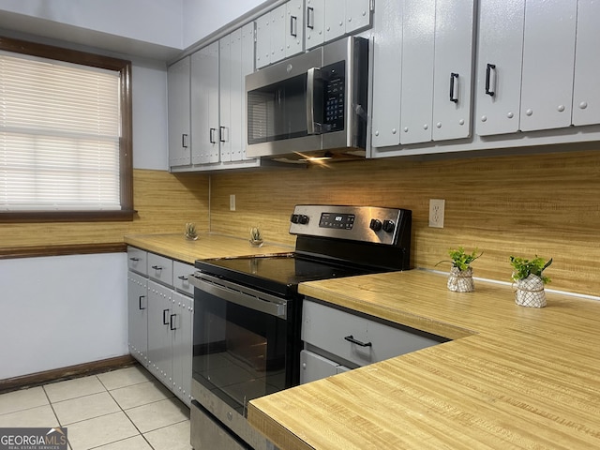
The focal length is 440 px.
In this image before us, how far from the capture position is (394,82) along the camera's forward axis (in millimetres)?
1608

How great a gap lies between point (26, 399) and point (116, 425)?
27.3 inches

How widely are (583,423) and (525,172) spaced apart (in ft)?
3.68

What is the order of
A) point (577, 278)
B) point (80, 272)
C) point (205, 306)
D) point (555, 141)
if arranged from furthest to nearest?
1. point (80, 272)
2. point (205, 306)
3. point (577, 278)
4. point (555, 141)

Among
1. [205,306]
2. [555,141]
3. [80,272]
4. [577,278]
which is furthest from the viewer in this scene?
[80,272]

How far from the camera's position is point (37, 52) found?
2721mm

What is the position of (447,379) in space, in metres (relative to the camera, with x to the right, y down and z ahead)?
(0.26, 0.27, 0.78)

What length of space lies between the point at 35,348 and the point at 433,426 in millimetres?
2910

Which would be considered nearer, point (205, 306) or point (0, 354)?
point (205, 306)

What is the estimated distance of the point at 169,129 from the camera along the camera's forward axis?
128 inches

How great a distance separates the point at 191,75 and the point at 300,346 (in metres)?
2.13

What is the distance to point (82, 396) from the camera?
263 cm

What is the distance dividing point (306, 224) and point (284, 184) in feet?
1.71

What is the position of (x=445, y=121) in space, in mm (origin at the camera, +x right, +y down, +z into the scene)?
(479, -340, 1434)

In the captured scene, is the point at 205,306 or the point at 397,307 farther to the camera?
the point at 205,306

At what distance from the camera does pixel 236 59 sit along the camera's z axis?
2.48 meters

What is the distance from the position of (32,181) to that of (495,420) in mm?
2950

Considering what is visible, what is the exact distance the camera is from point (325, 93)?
1790mm

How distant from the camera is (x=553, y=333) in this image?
106cm

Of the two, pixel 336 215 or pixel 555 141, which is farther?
pixel 336 215

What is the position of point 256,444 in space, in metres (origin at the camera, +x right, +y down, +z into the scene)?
(-0.16, 0.81, 1.62)

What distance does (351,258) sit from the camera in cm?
200

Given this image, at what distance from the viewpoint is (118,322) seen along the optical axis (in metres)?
3.10
